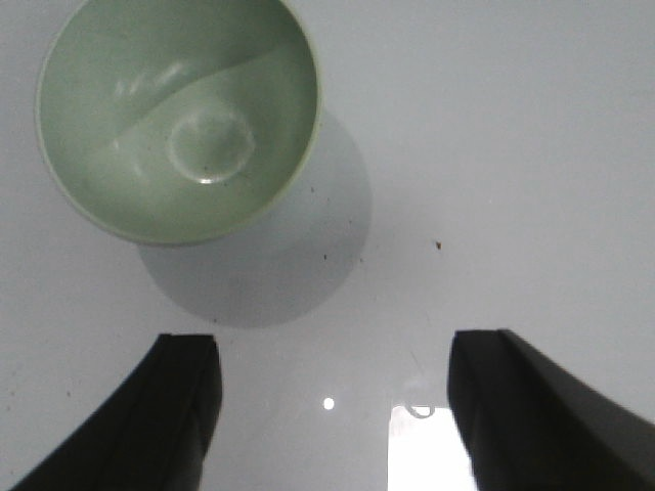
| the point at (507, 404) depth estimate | 8.8 centimeters |
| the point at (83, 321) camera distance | 28.3 centimeters |
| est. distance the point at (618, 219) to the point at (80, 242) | 29.9 centimeters |
